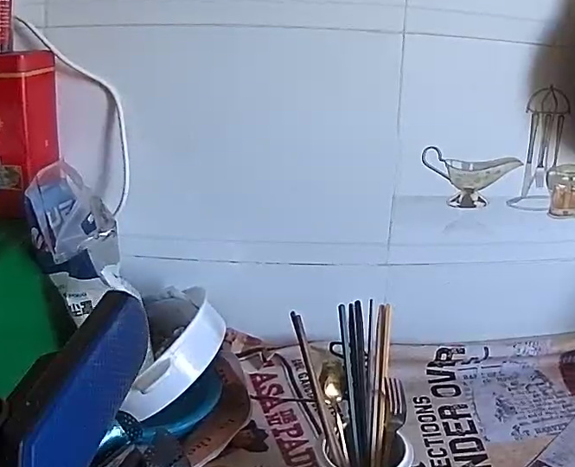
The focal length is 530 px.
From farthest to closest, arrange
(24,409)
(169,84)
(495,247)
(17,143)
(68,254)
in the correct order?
(495,247) > (169,84) > (17,143) > (68,254) > (24,409)

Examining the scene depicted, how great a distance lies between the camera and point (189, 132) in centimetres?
62.4

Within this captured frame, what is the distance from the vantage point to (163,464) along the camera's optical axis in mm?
508

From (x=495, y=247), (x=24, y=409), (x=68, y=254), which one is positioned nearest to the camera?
(x=24, y=409)

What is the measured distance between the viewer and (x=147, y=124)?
0.621m

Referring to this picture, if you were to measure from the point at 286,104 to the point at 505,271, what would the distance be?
37.1 cm

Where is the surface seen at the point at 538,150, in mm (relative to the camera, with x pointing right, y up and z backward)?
(319, 100, -621)

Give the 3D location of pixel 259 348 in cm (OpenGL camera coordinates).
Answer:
(-3.9, -15.4, -70.0)

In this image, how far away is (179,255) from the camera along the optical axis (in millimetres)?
685

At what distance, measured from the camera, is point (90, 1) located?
566 millimetres

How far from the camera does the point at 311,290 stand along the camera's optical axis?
69.9 cm

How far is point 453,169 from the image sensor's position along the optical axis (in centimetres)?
63.4

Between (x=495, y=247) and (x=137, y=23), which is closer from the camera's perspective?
(x=137, y=23)

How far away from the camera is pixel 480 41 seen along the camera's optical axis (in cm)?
57.1

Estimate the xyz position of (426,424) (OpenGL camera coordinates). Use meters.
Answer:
(0.167, -0.248, -0.633)

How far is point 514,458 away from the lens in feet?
1.831

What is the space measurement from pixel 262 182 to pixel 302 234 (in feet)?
0.272

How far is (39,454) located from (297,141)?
0.568 m

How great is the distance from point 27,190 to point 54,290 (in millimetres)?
120

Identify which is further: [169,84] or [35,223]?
[169,84]

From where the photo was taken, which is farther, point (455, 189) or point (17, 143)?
point (455, 189)

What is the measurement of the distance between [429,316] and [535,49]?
38.3cm

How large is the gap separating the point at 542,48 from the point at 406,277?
34.3 cm
